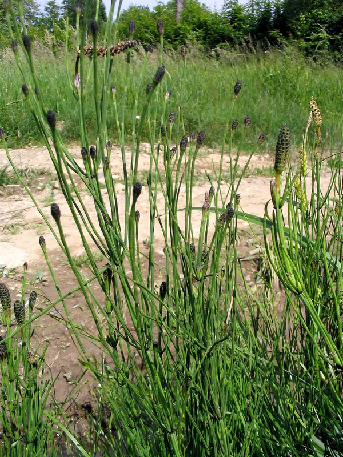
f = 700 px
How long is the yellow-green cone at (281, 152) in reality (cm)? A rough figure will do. 4
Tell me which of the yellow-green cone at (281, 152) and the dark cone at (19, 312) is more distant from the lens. dark cone
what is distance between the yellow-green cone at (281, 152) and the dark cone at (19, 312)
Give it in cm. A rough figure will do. 21
